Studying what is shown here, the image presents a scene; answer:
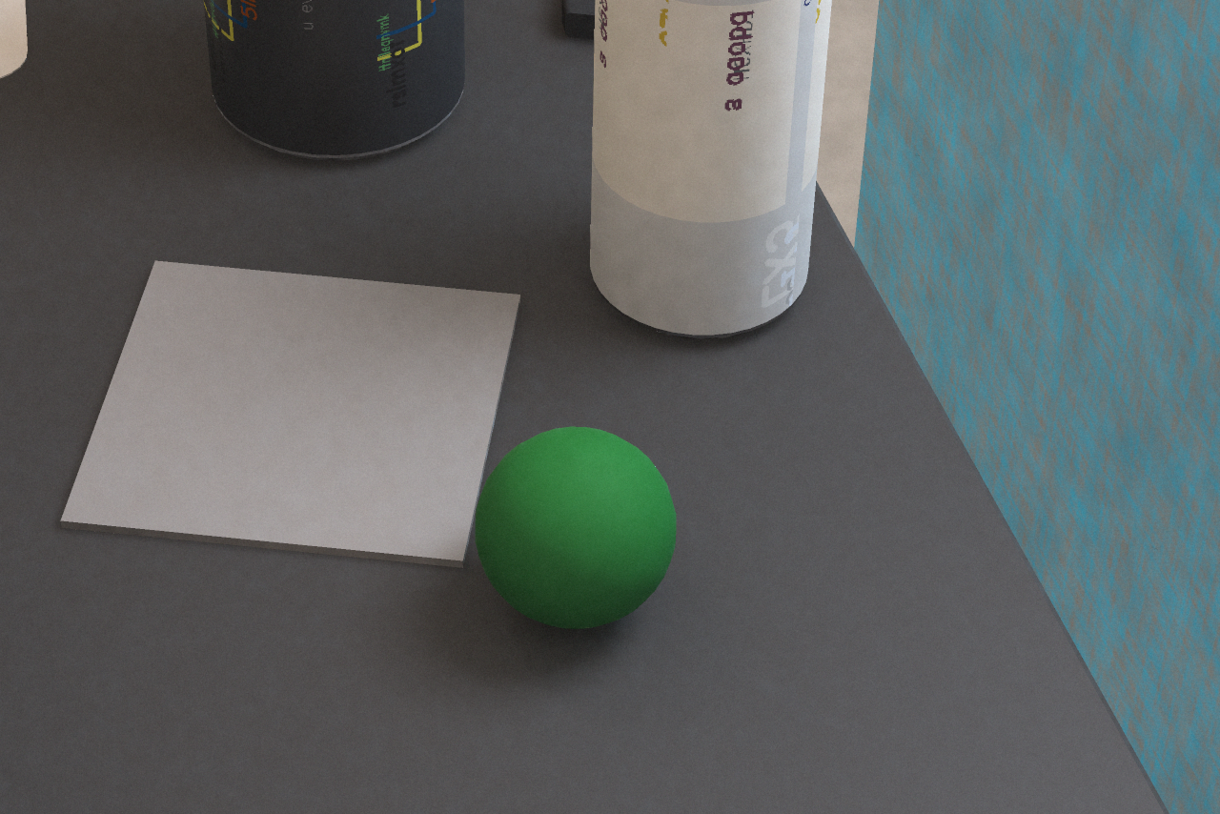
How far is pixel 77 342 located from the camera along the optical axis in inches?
26.86

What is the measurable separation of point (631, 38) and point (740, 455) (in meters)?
0.099

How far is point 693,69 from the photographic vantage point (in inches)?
24.75

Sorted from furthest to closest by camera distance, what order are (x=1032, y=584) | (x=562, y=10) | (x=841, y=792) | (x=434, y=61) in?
1. (x=562, y=10)
2. (x=434, y=61)
3. (x=1032, y=584)
4. (x=841, y=792)

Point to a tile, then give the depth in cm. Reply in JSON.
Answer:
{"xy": [298, 415], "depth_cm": 66.2}

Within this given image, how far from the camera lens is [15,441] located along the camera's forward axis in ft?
2.156

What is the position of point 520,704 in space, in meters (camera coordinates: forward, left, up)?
(0.602, 0.019, -0.062)

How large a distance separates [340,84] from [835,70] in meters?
1.421

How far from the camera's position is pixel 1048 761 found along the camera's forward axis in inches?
23.39

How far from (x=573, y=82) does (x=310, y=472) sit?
6.36 inches

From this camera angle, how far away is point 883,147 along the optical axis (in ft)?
5.747

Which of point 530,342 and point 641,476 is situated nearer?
point 641,476

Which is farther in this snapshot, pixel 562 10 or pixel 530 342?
pixel 562 10

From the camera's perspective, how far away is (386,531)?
636 mm

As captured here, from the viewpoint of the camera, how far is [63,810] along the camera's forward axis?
0.580 meters

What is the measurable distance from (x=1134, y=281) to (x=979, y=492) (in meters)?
0.799

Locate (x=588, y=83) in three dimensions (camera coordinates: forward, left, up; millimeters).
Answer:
(761, 6, 86)

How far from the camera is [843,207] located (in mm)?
1990
